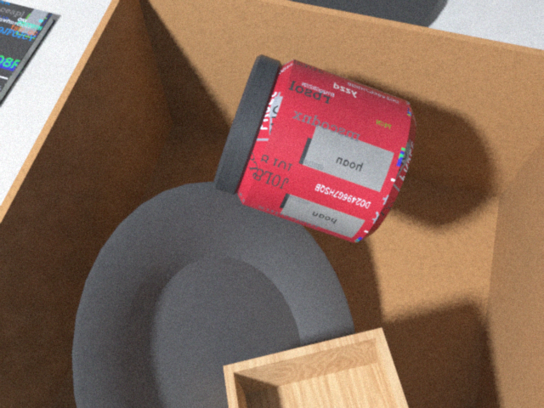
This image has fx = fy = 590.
How far from the camera would you say the jar at column 317, row 149 is? approximately 30.3 centimetres
Not the pixel distance, the real one: how far is point column 45, row 76 from the jar at column 317, row 149? approximately 36.6 centimetres
Where along the depth axis is point column 45, row 76, counting from the camera? approximately 56.4 centimetres
Of point column 266, row 179 and point column 108, row 37, which lies nearer to the camera? point column 266, row 179
How far away does point column 512, row 306 sit from the point where this was shot? approximately 39.0 centimetres
What's the distance from my viewpoint to point column 504, row 281? approximately 42.3 centimetres
